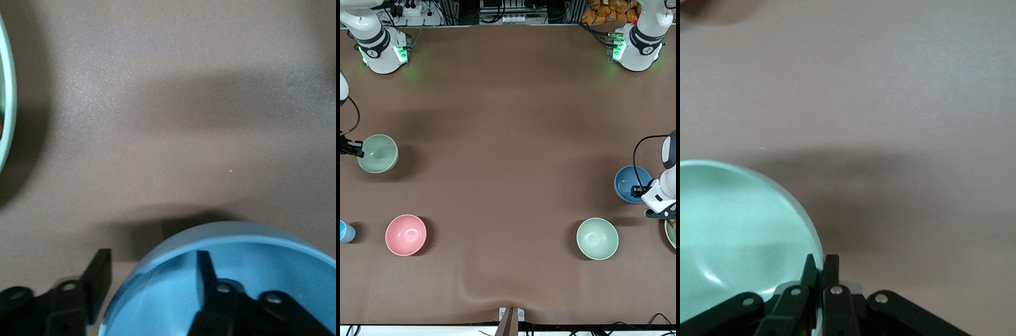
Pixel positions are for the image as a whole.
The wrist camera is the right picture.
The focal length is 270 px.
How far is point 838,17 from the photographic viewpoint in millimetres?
241

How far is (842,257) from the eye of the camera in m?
0.28

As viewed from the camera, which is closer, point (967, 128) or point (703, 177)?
point (703, 177)

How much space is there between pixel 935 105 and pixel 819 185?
133 mm

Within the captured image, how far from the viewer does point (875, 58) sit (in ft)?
0.80

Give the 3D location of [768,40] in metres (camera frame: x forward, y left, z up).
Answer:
(0.253, 0.075, 0.120)

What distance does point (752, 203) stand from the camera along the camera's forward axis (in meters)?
0.17

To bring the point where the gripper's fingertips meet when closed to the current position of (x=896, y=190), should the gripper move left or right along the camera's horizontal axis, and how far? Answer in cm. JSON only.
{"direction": "right", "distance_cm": 6.1}

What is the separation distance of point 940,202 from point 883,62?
0.14 meters

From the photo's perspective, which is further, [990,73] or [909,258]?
[909,258]

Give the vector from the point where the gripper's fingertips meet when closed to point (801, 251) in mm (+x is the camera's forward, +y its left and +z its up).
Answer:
(14, 16, 5)

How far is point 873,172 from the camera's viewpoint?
26.2cm

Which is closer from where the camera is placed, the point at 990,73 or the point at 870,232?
the point at 990,73

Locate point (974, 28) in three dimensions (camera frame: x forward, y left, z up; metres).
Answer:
(0.228, -0.106, 0.117)

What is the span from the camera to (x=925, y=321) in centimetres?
9.5

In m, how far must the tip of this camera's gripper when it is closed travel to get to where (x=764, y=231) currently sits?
0.05

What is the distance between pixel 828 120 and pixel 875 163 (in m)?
0.06

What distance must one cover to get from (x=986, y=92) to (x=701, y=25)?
27.4 cm

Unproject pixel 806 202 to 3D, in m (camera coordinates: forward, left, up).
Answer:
(0.277, 0.043, -0.035)

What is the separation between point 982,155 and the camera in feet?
0.81

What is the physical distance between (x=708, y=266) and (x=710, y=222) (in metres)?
0.03

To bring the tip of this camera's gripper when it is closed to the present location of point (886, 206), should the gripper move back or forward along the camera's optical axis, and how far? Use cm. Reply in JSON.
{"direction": "forward", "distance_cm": 10.3}

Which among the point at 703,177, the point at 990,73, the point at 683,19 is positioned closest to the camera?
the point at 703,177

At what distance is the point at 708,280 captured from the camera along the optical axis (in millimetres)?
183

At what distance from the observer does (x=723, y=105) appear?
27.0 cm

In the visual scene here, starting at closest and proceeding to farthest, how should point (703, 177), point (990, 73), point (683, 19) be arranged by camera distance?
point (703, 177) < point (990, 73) < point (683, 19)

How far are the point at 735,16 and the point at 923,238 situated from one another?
0.918ft
